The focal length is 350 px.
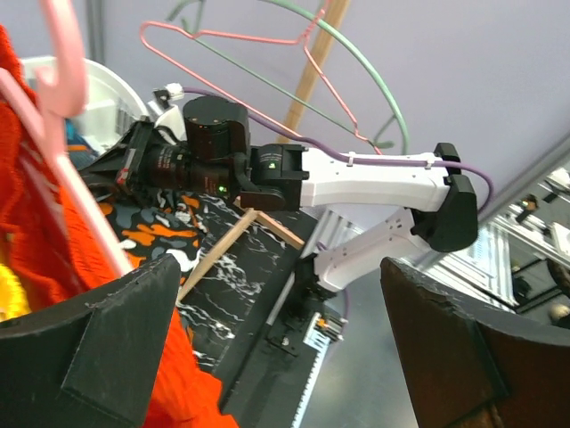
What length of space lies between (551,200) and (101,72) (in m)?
1.050

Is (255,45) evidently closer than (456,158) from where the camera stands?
No

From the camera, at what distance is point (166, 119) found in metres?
0.456

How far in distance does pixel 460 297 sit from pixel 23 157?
1.033ft

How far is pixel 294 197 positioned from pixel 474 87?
44.0 centimetres

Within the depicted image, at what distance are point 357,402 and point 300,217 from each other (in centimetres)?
44.5

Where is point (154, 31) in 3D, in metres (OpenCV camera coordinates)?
(-0.314, -0.441, 0.818)

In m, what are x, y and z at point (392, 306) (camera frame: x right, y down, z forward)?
(0.042, 0.035, 0.136)

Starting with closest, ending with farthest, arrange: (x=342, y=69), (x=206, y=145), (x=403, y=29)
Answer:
(x=206, y=145) < (x=403, y=29) < (x=342, y=69)

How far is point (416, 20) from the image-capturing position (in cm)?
59.5

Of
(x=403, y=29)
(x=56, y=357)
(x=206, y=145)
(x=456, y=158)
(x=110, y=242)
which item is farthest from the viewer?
(x=403, y=29)

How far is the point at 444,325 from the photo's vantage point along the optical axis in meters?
0.094

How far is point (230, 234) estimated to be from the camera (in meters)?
0.747

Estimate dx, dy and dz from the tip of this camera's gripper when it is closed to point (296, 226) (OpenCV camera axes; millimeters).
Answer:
(27, 3, 732)

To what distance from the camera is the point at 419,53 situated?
62.3 centimetres

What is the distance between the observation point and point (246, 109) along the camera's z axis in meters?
0.384

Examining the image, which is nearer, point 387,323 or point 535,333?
point 535,333

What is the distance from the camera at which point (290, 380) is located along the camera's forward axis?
0.629 metres

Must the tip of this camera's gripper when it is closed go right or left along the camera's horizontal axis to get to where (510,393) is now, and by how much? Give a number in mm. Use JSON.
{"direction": "right", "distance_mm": 46}

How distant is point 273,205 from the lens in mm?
419

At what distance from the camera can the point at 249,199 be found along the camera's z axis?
41.7 cm

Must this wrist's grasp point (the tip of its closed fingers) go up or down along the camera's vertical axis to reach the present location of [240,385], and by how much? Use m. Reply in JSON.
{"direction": "down", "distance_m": 0.271}

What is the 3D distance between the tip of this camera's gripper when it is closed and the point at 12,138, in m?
0.255

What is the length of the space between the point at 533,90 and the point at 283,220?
0.567 meters

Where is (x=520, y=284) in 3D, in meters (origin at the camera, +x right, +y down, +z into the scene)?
(1.151, 0.332, 1.688)

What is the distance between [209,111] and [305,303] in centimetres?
41.6
